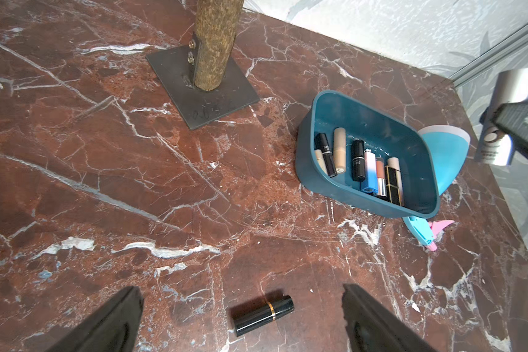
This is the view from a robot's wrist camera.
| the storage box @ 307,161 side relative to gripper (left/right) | right |
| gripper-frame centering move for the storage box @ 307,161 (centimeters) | right: 9.8 and down: 2.7 |
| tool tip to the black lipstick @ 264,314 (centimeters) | 18.3 |
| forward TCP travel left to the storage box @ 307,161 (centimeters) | 21.9 |
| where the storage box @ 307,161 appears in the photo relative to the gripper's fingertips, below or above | above |
